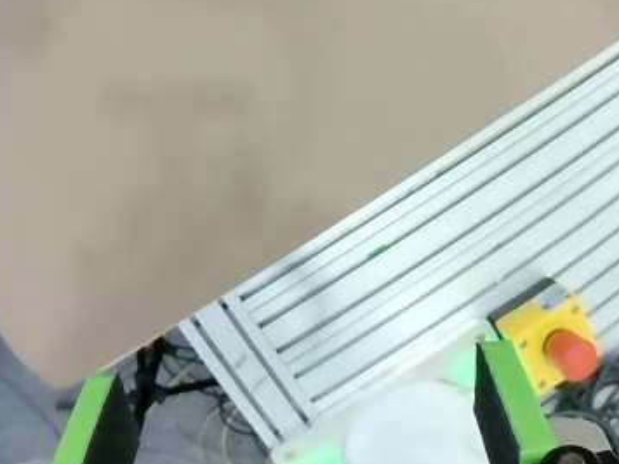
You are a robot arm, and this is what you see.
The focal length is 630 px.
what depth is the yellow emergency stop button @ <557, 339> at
~52.1 centimetres
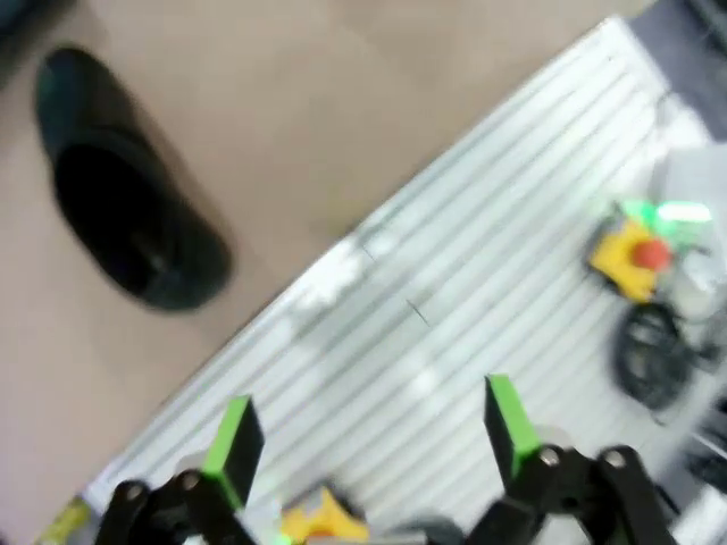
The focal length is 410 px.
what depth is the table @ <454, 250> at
~46.1 centimetres
